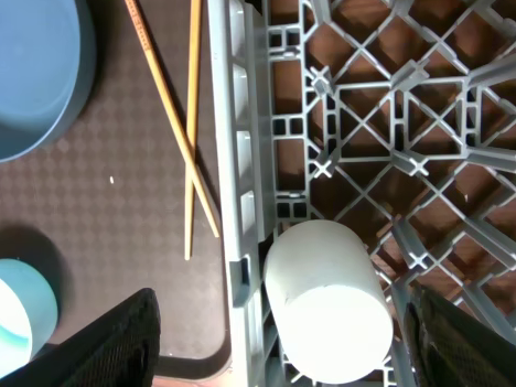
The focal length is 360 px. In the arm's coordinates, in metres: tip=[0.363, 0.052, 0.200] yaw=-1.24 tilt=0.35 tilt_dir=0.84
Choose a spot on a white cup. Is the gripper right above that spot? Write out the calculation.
White cup: at (322, 287)
Where the gripper would land: (322, 200)
Offset right in the image: about 0.008 m
Offset up in the image: about -0.026 m
Image right, in the arm's axes = (cos(yaw), sin(yaw)) = (cos(-1.24), sin(-1.24)) = (0.325, -0.946)
Image up, in the arm's axes = (-sin(yaw), cos(yaw)) = (0.946, 0.325)
Move = offset right * image right + offset up * image up = 0.008 * (0.325, -0.946) + (-0.026) * (0.946, 0.325) = (-0.022, -0.016) m
Goal = tip + move = (0.363, 0.052) + (-0.022, -0.016) = (0.341, 0.036) m
Distance to move = sqrt((-0.022)^2 + (-0.016)^2) = 0.027 m
Lined up (within 0.02 m)? 0.027 >= 0.02, so no
